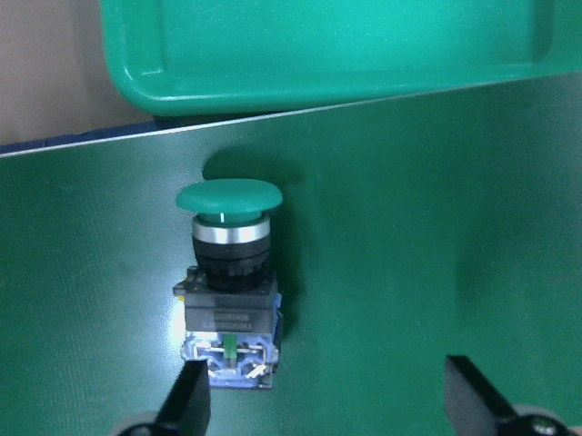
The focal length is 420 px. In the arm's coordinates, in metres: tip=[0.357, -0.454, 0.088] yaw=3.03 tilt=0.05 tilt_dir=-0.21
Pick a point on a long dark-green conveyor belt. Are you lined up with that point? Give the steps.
Long dark-green conveyor belt: pixel (409, 237)
Going straight down, the gripper lands at: (322, 345)
Gap right in the picture ≈ 0.037 m
Gap up in the picture ≈ 0.047 m
Picture right, in the arm's axes = (cos(yaw), sin(yaw)) = (cos(3.03), sin(3.03)) = (-0.994, 0.111)
Picture up, in the arm's axes = (-sin(yaw), cos(yaw)) = (-0.111, -0.994)
Move = gap right × picture right + gap up × picture up = 0.037 × (-0.994, 0.111) + 0.047 × (-0.111, -0.994) = (-0.042, -0.043) m
Target = tip + move = (0.357, -0.454) + (-0.042, -0.043) = (0.315, -0.497) m
Distance to move = √((-0.042)² + (-0.043)²) = 0.060 m
Lined up (within 0.02 m)? 0.060 ≥ 0.02, so no
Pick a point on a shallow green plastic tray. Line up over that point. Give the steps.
Shallow green plastic tray: pixel (273, 87)
Going straight down, the gripper lands at: (322, 345)
Gap right in the picture ≈ -0.022 m
Gap up in the picture ≈ 0.117 m
Picture right, in the arm's axes = (cos(yaw), sin(yaw)) = (cos(3.03), sin(3.03)) = (-0.994, 0.111)
Picture up, in the arm's axes = (-sin(yaw), cos(yaw)) = (-0.111, -0.994)
Move = gap right × picture right + gap up × picture up = -0.022 × (-0.994, 0.111) + 0.117 × (-0.111, -0.994) = (0.009, -0.119) m
Target = tip + move = (0.357, -0.454) + (0.009, -0.119) = (0.366, -0.573) m
Distance to move = √(0.009² + (-0.119)²) = 0.119 m
Lined up already (within 0.02 m)? 0.119 ≥ 0.02, so no
